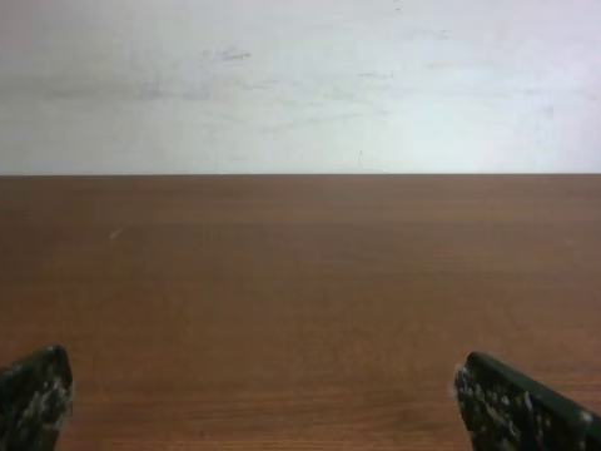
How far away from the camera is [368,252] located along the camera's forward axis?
44.9 cm

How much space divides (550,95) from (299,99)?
0.357 m

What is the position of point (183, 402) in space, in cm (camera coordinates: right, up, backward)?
(-8.1, -12.3, -27.6)

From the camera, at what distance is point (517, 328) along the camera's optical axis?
0.355 meters

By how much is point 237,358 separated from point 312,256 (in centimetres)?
15.7

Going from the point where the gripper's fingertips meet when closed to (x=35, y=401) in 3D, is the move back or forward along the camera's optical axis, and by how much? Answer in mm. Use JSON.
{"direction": "back", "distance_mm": 19}

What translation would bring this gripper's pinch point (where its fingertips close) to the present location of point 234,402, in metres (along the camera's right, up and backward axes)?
(-0.039, -0.089, -0.184)

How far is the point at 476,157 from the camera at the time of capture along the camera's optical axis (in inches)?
25.09

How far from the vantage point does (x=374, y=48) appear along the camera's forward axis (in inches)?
21.60

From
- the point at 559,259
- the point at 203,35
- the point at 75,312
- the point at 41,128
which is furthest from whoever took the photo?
the point at 41,128

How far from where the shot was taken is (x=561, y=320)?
0.367 meters

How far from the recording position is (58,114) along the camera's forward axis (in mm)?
558

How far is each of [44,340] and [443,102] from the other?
1.851 ft

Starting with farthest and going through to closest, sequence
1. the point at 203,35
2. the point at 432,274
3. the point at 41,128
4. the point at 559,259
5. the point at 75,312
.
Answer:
1. the point at 41,128
2. the point at 203,35
3. the point at 559,259
4. the point at 432,274
5. the point at 75,312

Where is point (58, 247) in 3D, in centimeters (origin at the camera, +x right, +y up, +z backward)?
(-26.8, -2.4, -43.2)

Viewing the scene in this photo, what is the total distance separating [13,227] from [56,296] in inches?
6.64

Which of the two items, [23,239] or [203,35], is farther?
[203,35]

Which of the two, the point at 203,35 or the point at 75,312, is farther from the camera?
the point at 203,35

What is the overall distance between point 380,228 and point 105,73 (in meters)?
0.420

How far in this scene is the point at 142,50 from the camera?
0.527 metres

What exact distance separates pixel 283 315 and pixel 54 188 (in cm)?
41.6

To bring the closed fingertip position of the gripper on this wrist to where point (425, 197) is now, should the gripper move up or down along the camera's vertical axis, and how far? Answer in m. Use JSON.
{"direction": "up", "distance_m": 0.073}

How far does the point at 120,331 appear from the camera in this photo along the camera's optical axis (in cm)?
33.0

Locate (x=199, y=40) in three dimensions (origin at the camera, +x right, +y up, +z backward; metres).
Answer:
(-0.133, 0.243, -0.527)

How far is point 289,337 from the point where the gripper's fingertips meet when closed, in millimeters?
246

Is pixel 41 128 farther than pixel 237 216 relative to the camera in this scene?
Yes

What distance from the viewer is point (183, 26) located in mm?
517
